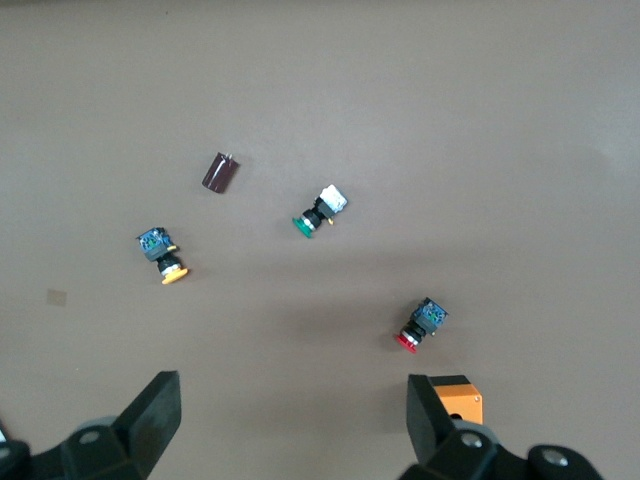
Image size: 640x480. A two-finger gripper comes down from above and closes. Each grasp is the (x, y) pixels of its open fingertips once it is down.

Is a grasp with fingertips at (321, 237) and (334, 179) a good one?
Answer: Yes

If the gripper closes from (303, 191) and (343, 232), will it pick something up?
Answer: Yes

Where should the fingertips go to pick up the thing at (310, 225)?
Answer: [[307, 198], [336, 228]]

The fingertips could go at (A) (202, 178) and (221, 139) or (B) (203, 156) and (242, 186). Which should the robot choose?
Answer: B

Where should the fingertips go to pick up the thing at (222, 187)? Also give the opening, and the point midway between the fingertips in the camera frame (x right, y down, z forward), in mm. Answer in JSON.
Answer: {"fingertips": [[206, 165], [237, 182]], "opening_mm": 50, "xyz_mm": [-144, -97, 553]}

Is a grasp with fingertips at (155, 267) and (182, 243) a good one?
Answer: Yes

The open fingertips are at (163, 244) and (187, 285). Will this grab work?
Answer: No

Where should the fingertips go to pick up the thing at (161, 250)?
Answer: [[151, 264], [183, 242]]

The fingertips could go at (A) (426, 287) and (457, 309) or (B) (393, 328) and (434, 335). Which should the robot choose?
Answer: B

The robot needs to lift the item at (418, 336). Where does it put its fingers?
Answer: [[404, 313], [436, 334]]

